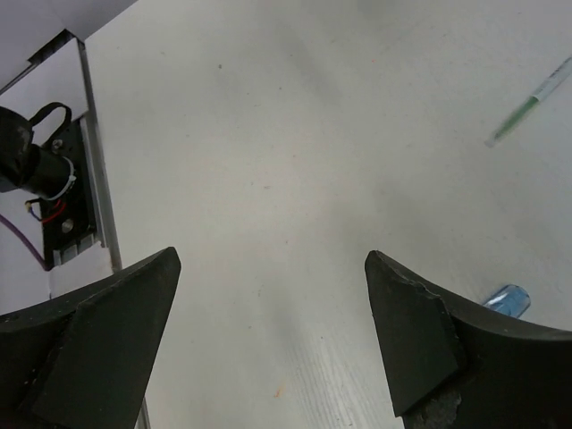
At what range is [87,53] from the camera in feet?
1.964

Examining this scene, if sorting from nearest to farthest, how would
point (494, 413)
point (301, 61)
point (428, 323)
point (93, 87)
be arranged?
1. point (494, 413)
2. point (428, 323)
3. point (301, 61)
4. point (93, 87)

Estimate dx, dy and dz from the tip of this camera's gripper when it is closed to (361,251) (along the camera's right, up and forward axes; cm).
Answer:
(7.5, -1.3, 17.2)

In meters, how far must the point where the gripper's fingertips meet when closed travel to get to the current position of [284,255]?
0.199

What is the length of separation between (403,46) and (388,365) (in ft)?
1.160

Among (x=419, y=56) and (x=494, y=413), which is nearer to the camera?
(x=494, y=413)

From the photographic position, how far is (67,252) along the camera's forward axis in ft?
1.519

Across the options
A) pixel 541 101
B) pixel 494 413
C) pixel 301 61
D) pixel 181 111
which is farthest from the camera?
pixel 181 111

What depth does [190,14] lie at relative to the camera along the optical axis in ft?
1.717

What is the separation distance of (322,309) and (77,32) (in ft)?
2.231

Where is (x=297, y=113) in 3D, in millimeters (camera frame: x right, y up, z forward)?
(12, 120, 395)

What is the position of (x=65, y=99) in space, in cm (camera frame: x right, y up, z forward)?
(-36.5, 19.9, 57.2)

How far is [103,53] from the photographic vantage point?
58.0 centimetres

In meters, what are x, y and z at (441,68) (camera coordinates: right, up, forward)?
(0.154, 0.151, 0.346)

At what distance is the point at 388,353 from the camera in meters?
0.119

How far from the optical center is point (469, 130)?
1.041 ft

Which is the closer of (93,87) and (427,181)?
(427,181)

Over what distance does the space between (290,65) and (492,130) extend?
0.235m

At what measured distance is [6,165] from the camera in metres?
0.397

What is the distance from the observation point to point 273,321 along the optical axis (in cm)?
33.1

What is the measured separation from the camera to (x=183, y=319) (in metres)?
0.369

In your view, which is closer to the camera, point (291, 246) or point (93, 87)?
point (291, 246)

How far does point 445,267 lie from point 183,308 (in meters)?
0.262

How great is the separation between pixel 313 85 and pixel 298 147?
0.078 meters

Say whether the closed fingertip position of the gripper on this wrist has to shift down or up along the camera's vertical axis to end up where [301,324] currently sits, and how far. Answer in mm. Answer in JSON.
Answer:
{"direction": "down", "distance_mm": 80}

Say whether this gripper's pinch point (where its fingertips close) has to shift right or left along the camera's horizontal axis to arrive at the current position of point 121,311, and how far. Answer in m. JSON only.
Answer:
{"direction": "left", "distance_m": 0.040}

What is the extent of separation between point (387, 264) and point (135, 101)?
50.0cm
